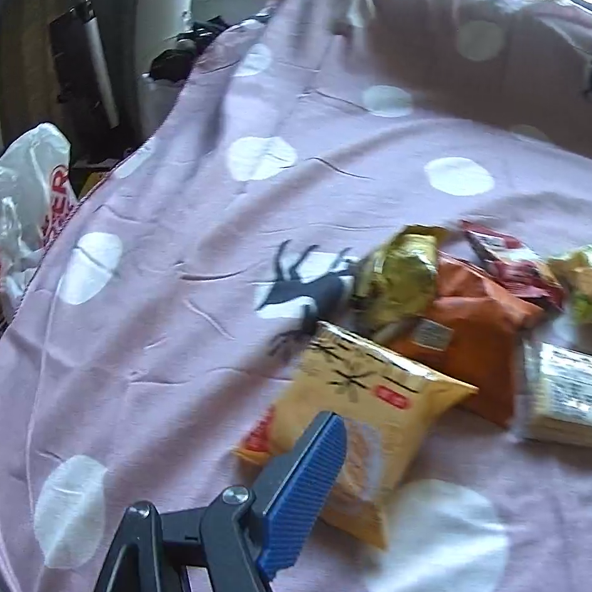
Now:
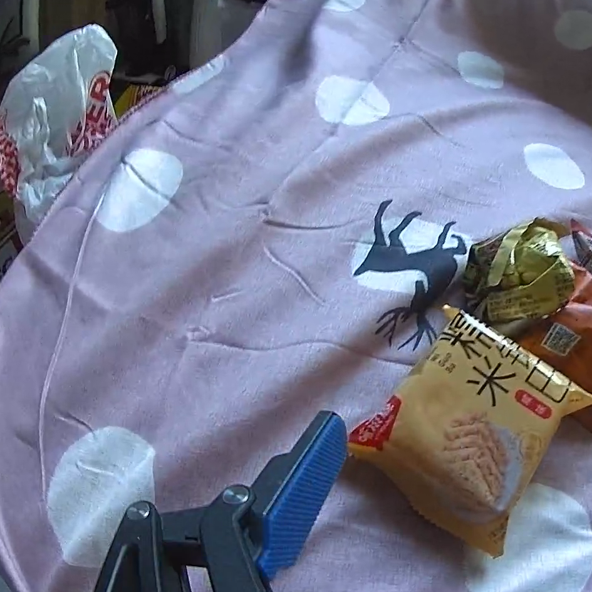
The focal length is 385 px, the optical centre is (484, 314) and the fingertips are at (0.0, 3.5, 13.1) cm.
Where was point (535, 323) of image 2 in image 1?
[410, 324]
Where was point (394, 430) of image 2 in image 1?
[273, 433]
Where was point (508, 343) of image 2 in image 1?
[368, 344]
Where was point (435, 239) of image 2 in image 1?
[329, 266]
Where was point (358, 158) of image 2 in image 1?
[262, 209]
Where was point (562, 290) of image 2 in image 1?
[426, 287]
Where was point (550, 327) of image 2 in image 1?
[419, 324]
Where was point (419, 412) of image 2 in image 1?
[290, 414]
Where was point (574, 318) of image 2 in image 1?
[441, 312]
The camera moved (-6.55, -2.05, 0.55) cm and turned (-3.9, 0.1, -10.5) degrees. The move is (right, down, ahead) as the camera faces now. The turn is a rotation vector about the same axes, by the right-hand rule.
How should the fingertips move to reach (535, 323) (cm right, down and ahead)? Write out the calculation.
In image 1: (410, 324)
Lens distortion: small
Corrected for the turn = (410, 324) rotated by (3.9, -0.1, 10.5) degrees = (411, 284)
Disparity in x = 411 − 535 = -124 px
Pixels from centre = 411 − 484 = -73 px
Depth = (focal length × move right − pixels from centre × move ahead) ÷ disparity = (385 × (-6.55) − (-73) × 0.55) ÷ (-124) = (-2521.75 − (-40.15)) ÷ (-124) = -2481.6 ÷ (-124) = 20.0 cm
Right of the camera = (x − centre x) × depth ÷ focal length = (535 − 484) × 20.0 ÷ 385 = 2.6 cm
Down from the camera = (y − centre y) × depth ÷ focal length = (323 − 314) × 20.0 ÷ 385 = 0.5 cm
From the fingertips = (right, down, depth) − fingertips = (2.6, 0.5, 20.0) − (0.0, 3.5, 13.1) = (2.6, -3.0, 6.9) cm
Is that point where the fingertips would close? no
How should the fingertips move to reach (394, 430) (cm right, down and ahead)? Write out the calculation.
In image 1: (273, 433)
Lens distortion: too large to triangulate
Estimated depth ≈ 14.1 cm
Right of the camera ≈ -3.5 cm
Down from the camera ≈ 4.5 cm
From the fingertips = (right, down, depth) − fingertips = (-3.5, 4.5, 14.1) − (0.0, 3.5, 13.1) = (-3.5, 1.0, 1.0) cm
Is that point where the fingertips would close? maybe
